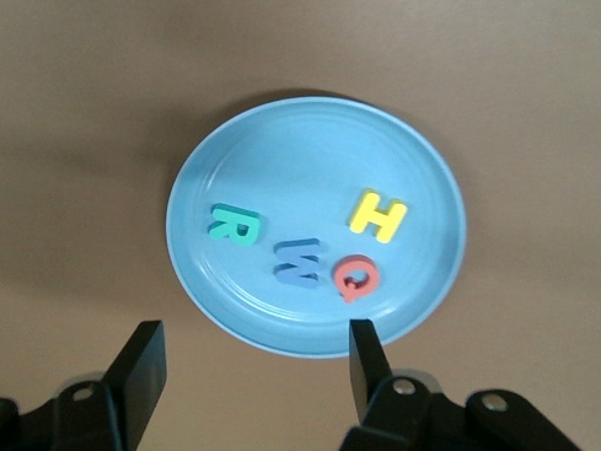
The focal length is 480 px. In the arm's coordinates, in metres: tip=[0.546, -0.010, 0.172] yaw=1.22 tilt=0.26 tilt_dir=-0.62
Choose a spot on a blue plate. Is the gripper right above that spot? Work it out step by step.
Blue plate: pixel (298, 162)
Going straight down, the gripper lands at: (285, 165)
Gap right in the picture ≈ 0.008 m
Gap up in the picture ≈ 0.001 m
Picture right, in the arm's axes = (cos(yaw), sin(yaw)) = (cos(1.22), sin(1.22)) = (0.344, 0.939)
Picture up, in the arm's axes = (-sin(yaw), cos(yaw)) = (-0.939, 0.344)
Move = gap right × picture right + gap up × picture up = 0.008 × (0.344, 0.939) + 0.001 × (-0.939, 0.344) = (0.002, 0.008) m
Goal = tip + move = (0.546, -0.010) + (0.002, 0.008) = (0.548, -0.002) m
Length of the move = √(0.002² + 0.008²) = 0.008 m
Lined up (within 0.02 m)? 0.008 < 0.02, so yes
